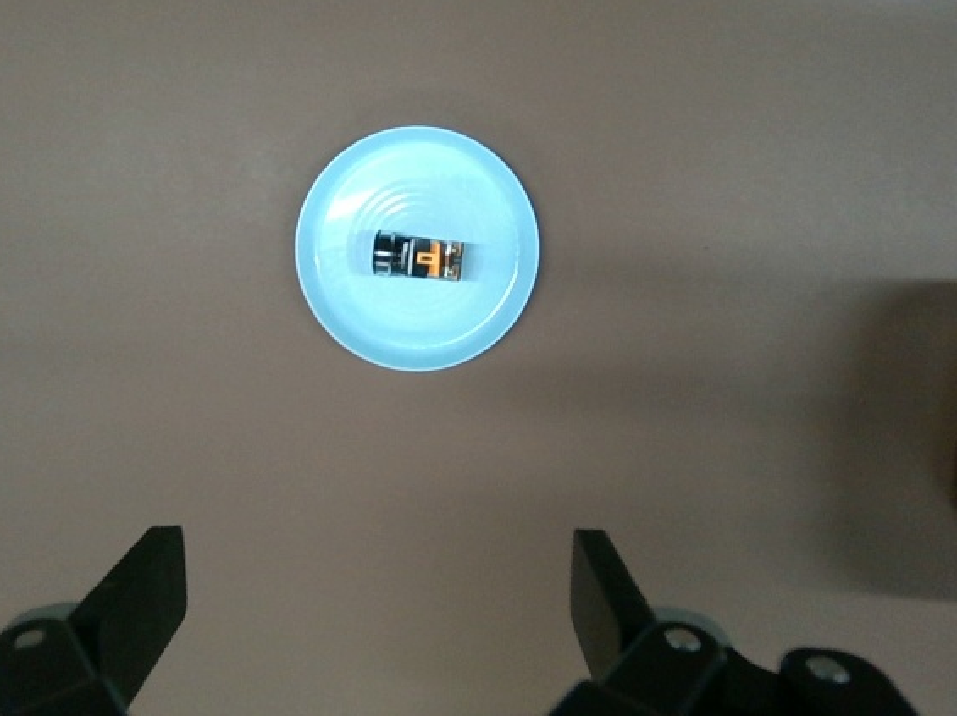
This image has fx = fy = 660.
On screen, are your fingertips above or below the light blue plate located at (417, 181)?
Below

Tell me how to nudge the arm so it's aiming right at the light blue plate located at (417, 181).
0.8 cm right, then 13.5 cm up

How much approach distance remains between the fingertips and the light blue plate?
About 35.3 cm

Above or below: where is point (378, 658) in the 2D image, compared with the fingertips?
Below

